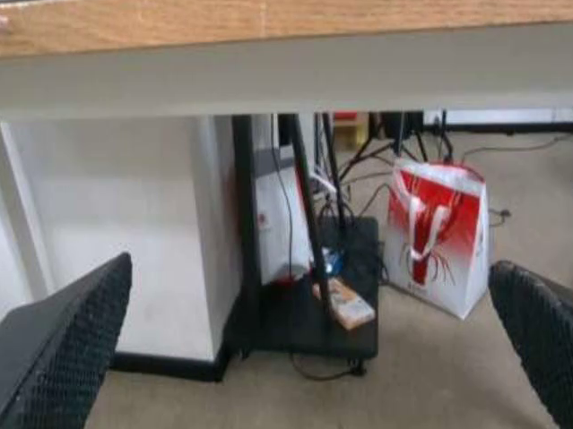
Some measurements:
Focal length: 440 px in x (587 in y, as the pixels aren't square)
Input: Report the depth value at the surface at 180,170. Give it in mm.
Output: around 1013 millimetres
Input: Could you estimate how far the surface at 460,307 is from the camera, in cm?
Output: around 129.2 centimetres
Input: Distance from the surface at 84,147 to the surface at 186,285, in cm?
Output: around 34.9 centimetres
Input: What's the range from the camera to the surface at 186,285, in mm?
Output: around 1101 millimetres
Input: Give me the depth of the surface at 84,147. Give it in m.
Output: around 1.039 metres
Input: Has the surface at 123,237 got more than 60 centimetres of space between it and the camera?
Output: yep
